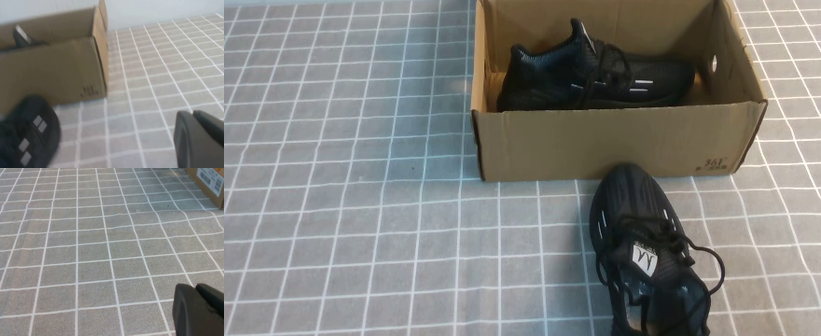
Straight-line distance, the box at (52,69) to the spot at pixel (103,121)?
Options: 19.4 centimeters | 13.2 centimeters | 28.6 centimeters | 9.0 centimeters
13.2 centimeters
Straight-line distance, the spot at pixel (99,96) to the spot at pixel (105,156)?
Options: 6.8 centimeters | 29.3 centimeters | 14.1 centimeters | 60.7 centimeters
14.1 centimeters
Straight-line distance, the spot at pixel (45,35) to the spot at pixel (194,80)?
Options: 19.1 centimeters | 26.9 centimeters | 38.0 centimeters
38.0 centimeters
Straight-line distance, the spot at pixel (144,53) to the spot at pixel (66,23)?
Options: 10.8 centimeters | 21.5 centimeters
21.5 centimeters
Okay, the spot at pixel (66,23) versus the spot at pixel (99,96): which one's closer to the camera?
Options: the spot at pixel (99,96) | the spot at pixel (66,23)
the spot at pixel (99,96)
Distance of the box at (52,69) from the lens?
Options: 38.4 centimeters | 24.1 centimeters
38.4 centimeters
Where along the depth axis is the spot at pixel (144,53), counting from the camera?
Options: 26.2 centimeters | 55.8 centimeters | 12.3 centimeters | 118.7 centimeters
55.8 centimeters
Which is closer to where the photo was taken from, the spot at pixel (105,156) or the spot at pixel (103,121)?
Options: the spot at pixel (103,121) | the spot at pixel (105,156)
the spot at pixel (105,156)
